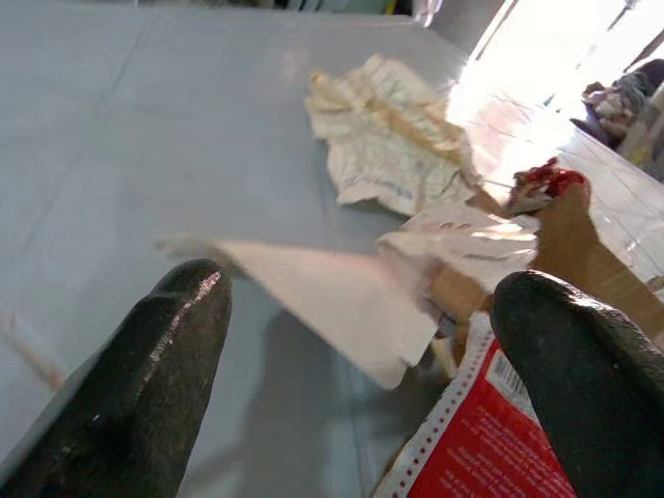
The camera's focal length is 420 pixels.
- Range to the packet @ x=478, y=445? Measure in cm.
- 13.6 cm
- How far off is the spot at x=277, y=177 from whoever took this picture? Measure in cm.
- 22.4 cm
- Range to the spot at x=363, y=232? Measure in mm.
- 221 mm
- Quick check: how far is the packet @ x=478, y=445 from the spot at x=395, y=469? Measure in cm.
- 2.9 cm
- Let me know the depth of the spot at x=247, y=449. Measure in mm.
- 124 mm
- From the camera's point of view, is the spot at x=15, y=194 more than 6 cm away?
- yes
